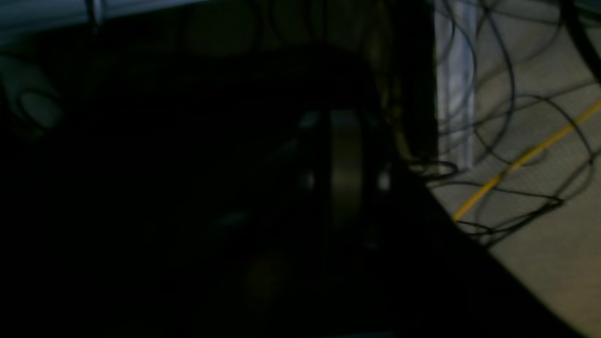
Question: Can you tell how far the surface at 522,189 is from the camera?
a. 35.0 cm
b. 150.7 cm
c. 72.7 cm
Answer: c

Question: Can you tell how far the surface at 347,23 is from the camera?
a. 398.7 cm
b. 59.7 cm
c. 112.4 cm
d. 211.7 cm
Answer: b

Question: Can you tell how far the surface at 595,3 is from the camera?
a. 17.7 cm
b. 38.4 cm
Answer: a

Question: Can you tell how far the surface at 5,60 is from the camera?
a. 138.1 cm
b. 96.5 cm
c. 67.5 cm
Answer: c

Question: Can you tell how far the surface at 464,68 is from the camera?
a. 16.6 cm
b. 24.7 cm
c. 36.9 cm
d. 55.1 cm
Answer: d

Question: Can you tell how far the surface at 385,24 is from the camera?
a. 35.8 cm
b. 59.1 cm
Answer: b

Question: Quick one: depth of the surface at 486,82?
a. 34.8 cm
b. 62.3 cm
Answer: b

